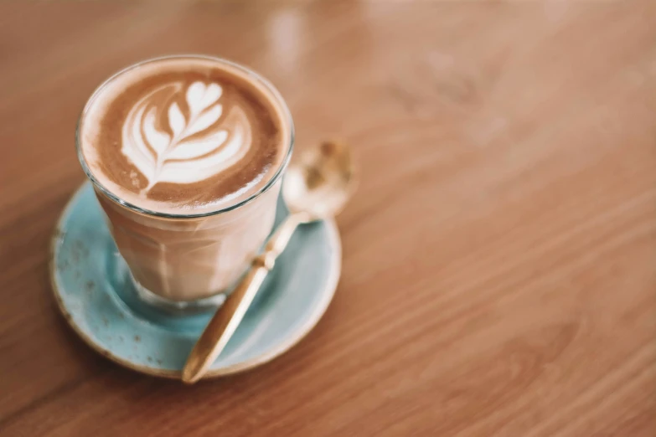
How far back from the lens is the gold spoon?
40.8 cm
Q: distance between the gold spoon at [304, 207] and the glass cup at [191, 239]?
7.9 cm
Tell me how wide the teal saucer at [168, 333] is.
11.5 cm
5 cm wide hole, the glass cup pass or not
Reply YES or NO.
NO
